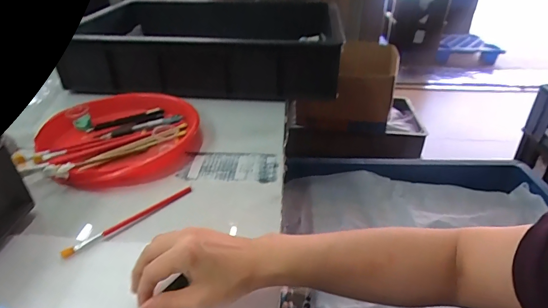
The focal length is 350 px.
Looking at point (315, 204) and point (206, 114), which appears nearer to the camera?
point (206, 114)

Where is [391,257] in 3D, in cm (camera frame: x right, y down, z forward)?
(10.9, 9.6, 32.6)

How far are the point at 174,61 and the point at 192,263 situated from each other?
54.2 cm

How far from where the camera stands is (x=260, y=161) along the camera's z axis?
0.547m

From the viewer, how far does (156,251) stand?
318mm

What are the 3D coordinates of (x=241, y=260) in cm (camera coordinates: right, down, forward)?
(-2.8, 9.1, 30.1)

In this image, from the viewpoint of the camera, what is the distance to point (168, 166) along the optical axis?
513mm

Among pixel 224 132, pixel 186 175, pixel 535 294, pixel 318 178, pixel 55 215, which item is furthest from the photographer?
pixel 318 178

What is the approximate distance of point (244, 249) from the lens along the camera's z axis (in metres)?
0.311

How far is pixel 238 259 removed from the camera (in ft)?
0.991

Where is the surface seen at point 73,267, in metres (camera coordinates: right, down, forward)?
(-0.211, 0.120, 0.373)

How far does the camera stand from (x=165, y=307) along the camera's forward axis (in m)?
0.302

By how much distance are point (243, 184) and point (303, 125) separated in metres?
1.069

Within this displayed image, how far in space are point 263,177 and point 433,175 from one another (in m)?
0.492

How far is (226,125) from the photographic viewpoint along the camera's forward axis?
2.110 ft

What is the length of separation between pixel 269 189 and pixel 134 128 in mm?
271

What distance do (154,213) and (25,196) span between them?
0.512 ft

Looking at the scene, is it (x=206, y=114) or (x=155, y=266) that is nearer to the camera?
(x=155, y=266)

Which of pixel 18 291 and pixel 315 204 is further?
pixel 315 204

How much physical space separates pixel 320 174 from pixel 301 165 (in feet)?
0.167

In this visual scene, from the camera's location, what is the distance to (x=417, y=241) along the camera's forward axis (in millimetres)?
334

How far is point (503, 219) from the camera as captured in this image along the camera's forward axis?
2.456ft

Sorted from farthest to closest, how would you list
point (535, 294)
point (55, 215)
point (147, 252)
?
point (55, 215) > point (147, 252) > point (535, 294)
